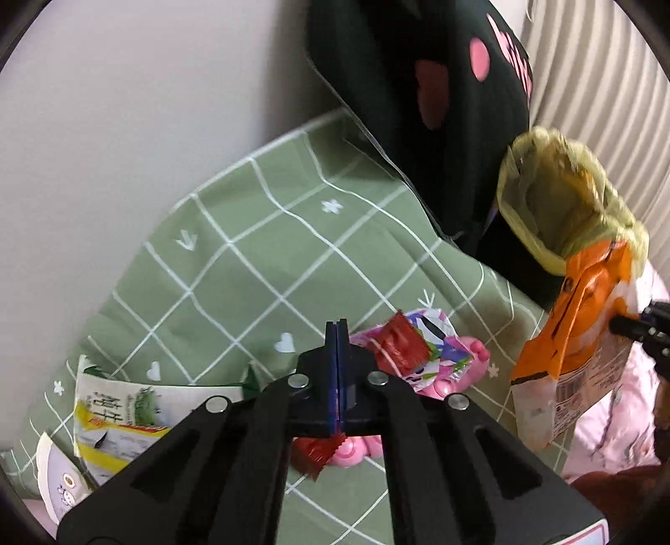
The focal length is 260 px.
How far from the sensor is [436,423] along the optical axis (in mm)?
63

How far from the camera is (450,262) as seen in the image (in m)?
0.178

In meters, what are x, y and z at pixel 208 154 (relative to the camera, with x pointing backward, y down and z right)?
(-0.155, -0.081, -0.088)

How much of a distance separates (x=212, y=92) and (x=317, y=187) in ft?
0.361

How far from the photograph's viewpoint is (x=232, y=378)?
15.8cm

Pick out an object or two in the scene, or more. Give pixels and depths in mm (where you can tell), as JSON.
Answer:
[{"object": "green checked cover", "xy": [250, 252], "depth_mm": 161}, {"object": "pink packet", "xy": [444, 377], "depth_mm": 136}, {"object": "green-and-white carton", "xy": [125, 402]}, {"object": "red snack wrapper", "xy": [402, 346], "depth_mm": 141}, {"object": "white wrapper", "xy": [58, 481]}, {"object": "open yellow trash bag", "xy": [557, 201]}]

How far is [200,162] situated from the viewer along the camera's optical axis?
0.154m

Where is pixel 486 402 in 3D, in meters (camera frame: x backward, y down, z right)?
(-0.161, 0.109, 0.125)

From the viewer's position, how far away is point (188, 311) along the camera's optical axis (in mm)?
159

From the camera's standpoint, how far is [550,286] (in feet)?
0.818

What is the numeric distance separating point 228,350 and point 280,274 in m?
0.066

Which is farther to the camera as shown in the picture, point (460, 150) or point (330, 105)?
point (330, 105)

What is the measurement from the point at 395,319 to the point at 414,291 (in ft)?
0.121

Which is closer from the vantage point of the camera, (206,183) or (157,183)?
(157,183)

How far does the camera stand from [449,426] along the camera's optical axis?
2.24 inches

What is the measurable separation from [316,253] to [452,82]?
0.164 meters

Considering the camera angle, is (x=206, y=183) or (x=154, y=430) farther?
(x=206, y=183)

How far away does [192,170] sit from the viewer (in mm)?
152
